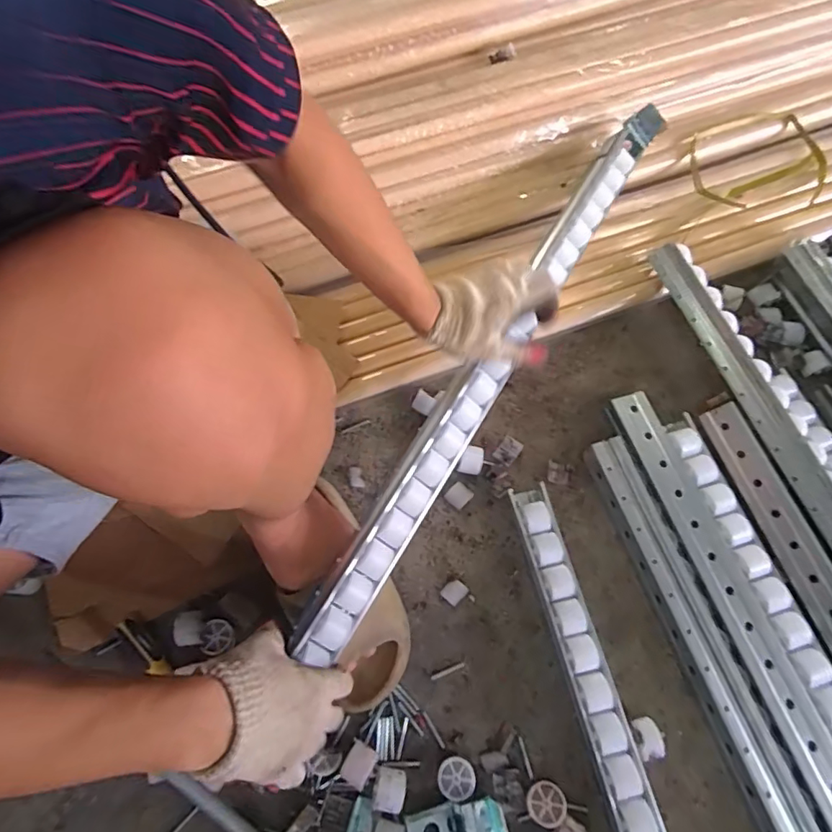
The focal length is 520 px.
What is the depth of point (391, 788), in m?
0.483
